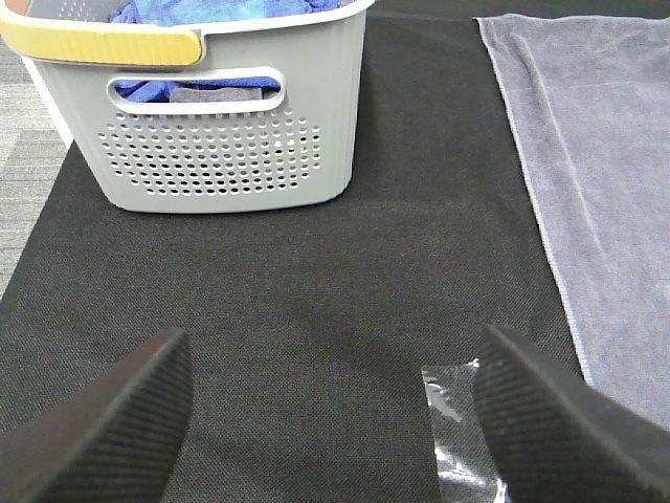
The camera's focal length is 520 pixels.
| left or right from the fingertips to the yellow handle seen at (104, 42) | Left. |
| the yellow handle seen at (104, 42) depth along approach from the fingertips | 0.235 m. |
